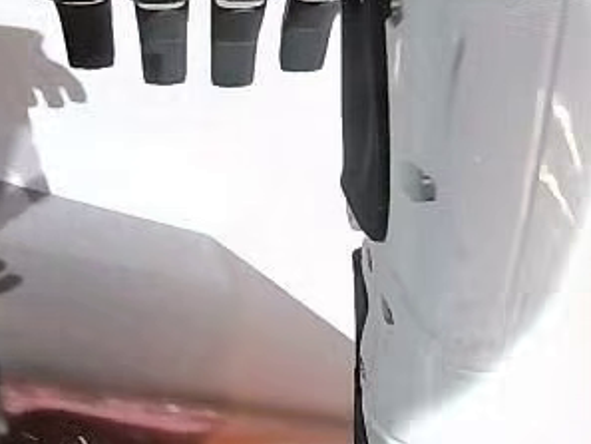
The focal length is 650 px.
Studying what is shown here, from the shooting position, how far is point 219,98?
0.673 meters

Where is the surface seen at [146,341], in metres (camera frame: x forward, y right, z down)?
(0.316, -0.073, 0.057)

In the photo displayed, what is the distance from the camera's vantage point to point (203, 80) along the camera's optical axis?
2.164 feet

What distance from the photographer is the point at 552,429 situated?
3.435ft

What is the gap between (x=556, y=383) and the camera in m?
1.045

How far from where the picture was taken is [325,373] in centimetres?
37.1

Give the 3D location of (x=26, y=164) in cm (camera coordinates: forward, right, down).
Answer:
(56.7, -24.8, -5.1)

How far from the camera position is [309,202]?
75.1 cm

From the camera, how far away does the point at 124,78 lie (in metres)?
0.611

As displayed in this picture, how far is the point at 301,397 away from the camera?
324 mm

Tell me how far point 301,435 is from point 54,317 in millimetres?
122

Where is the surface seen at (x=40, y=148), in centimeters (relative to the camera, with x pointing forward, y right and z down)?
(57.2, -23.8, -6.7)

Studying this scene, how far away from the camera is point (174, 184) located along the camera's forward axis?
0.654 m

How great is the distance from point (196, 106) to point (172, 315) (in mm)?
337
